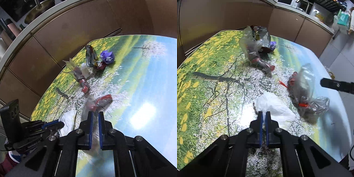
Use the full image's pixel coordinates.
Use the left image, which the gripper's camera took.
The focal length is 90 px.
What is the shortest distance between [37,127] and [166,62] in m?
0.396

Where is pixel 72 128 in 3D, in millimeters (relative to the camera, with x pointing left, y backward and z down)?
(39, -190, 97)

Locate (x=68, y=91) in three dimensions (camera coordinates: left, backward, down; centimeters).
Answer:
(6.9, -29.6, 0.9)

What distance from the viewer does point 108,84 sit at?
216mm

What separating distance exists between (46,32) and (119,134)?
56.4 cm

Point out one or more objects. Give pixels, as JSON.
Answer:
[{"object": "clear plastic wrapper", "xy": [93, 107]}]

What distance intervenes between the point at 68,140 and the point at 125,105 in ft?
0.438

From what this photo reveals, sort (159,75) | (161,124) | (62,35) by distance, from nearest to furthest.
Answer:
(161,124), (159,75), (62,35)

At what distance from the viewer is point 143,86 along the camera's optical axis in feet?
0.523

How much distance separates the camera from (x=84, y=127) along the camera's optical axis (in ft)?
0.300

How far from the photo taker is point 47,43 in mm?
425

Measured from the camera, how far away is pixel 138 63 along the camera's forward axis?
0.205 meters

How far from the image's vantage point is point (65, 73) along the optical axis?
40.5 centimetres

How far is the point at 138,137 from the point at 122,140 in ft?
0.060

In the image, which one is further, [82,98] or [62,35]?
[62,35]

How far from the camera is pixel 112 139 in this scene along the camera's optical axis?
7.1 cm

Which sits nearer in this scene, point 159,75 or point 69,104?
point 159,75

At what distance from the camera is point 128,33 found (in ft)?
1.990
